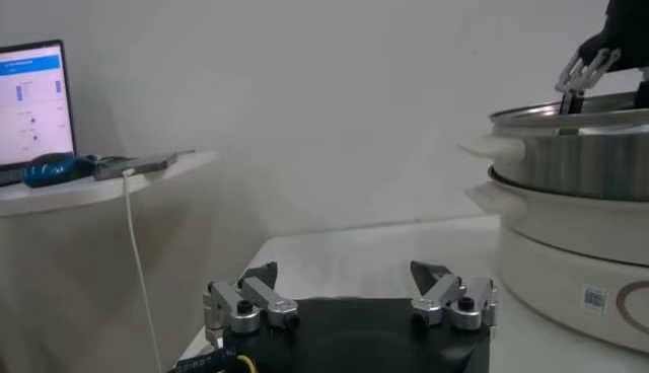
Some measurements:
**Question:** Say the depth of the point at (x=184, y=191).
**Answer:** 76.7 centimetres

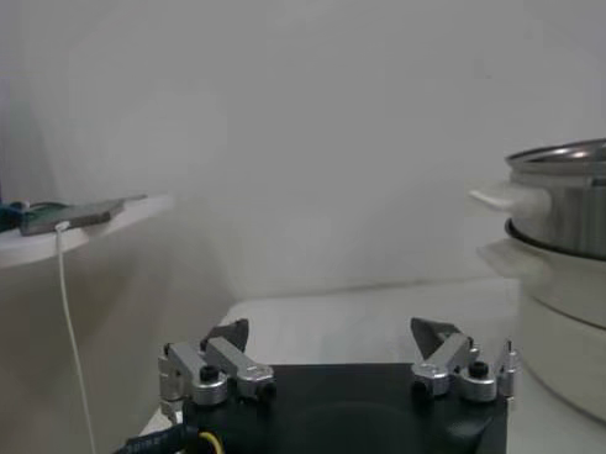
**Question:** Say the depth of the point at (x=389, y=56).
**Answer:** 64.2 centimetres

